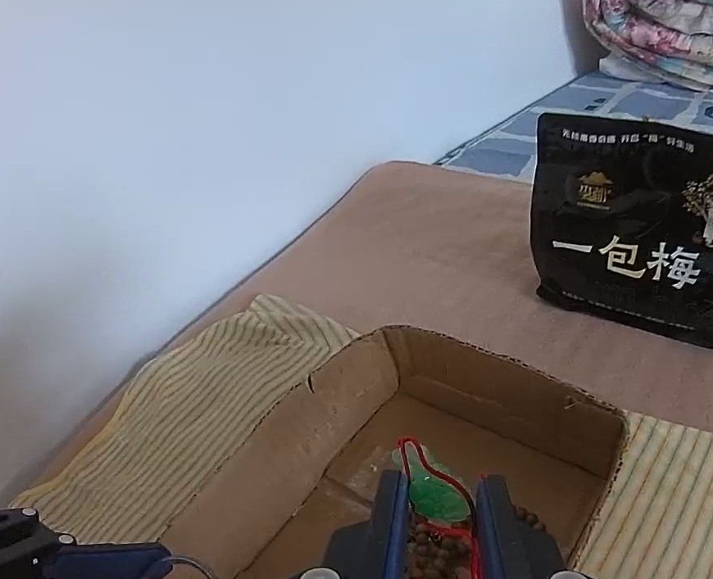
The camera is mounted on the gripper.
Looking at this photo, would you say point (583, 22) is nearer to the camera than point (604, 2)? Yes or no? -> No.
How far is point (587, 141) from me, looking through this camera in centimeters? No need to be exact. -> ~32 cm.
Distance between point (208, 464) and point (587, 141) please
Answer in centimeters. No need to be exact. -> ~35 cm.
